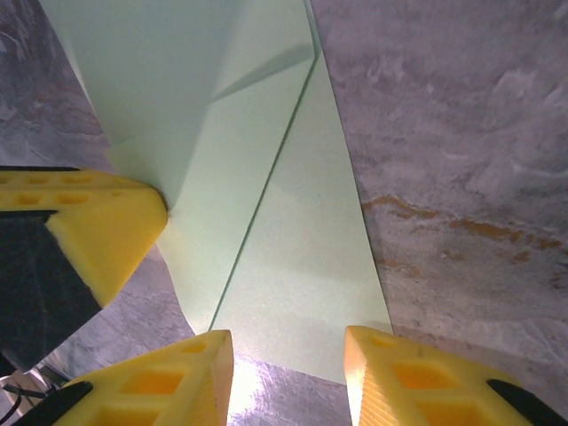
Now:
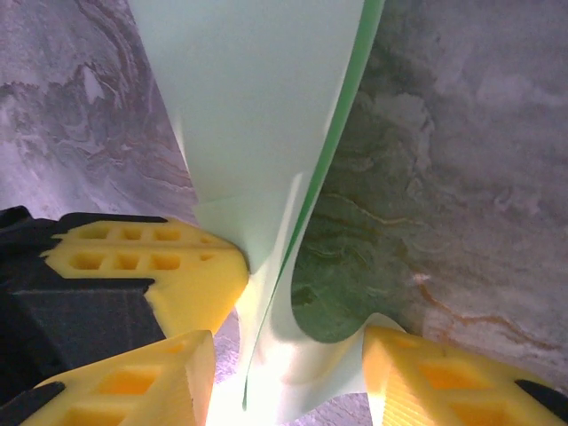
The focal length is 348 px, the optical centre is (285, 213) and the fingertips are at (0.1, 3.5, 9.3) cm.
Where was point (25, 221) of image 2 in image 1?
out of view
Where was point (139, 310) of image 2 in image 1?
[41, 240]
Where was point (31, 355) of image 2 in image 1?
out of view
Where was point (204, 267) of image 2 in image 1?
[115, 202]
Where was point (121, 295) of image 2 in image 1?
[19, 225]
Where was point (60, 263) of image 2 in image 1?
out of view
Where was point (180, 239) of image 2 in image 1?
[91, 182]
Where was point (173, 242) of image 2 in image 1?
[83, 184]
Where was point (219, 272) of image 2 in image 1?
[133, 207]
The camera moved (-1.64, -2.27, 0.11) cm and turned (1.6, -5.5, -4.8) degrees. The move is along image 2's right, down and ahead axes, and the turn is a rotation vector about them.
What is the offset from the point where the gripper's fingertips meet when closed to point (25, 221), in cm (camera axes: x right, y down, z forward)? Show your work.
Match in image 1: out of view, so can't triangulate
Estimated depth: about 15.1 cm
Right of the camera = (x - centre x) * depth / focal length = (25 - 285) * 15.1 / 348 = -11.3 cm
Down from the camera = (y - centre y) * depth / focal length = (221 - 213) * 15.1 / 348 = 0.3 cm
Offset = (right, down, depth) - fingertips = (-11.3, 0.3, 15.1) - (0.1, 3.5, 9.3) = (-11.4, -3.2, 5.8) cm
Between the fingers? no
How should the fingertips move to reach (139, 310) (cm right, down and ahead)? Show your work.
Match in image 1: (41, 240)
Lens distortion: small
With the camera's turn undone = (41, 240) rotated by (-1.6, 5.5, 4.8) degrees = (86, 230)
Disparity in y = 230 - 310 = -80 px
Pixels from centre = 230 - 213 = 17 px
Depth = (focal length * move down - pixels from centre * move ahead) / disparity = (348 * (-2.27) - 17 * 0.11) / (-80) = (-789.96 - 1.87) / (-80) = -791.83 / (-80) = 9.9 cm
Right of the camera = (x - centre x) * depth / focal length = (139 - 285) * 9.9 / 348 = -4.2 cm
Down from the camera = (y - centre y) * depth / focal length = (310 - 213) * 9.9 / 348 = 2.8 cm
Offset = (right, down, depth) - fingertips = (-4.2, 2.8, 9.9) - (0.1, 3.5, 9.3) = (-4.3, -0.7, 0.6) cm
Between the fingers? maybe
